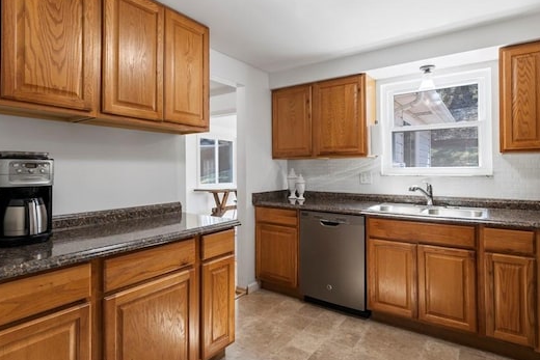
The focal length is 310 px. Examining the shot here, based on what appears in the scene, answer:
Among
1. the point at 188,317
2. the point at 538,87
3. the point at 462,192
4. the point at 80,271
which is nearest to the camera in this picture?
the point at 80,271

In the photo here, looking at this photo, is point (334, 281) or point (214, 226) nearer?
point (214, 226)

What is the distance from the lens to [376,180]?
315 cm

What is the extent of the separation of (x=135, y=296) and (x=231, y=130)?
585 cm

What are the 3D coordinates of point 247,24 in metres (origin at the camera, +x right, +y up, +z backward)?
(-0.17, 1.19, -2.31)

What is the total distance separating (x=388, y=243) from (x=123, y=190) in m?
2.04

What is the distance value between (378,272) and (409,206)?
0.75 meters

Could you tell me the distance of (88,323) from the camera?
1355 mm

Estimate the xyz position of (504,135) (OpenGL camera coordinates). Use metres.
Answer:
(1.77, 0.34, -2.25)

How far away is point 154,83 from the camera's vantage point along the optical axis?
1963 millimetres

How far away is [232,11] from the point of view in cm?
213

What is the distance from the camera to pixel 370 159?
3170 mm

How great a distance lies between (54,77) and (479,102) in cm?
315

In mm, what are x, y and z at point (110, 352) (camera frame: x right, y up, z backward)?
(-724, -785, -1432)

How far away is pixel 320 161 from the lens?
11.5 ft

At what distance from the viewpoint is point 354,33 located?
2.44 meters

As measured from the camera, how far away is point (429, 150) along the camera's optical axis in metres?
2.94

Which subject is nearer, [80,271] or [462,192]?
[80,271]

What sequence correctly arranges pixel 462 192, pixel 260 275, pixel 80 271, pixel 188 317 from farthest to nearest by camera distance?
pixel 260 275 > pixel 462 192 > pixel 188 317 > pixel 80 271

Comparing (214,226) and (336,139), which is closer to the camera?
(214,226)

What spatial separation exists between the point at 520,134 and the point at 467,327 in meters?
1.44

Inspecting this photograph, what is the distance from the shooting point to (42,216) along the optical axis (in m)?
1.46

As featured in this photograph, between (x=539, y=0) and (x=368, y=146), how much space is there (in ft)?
5.01
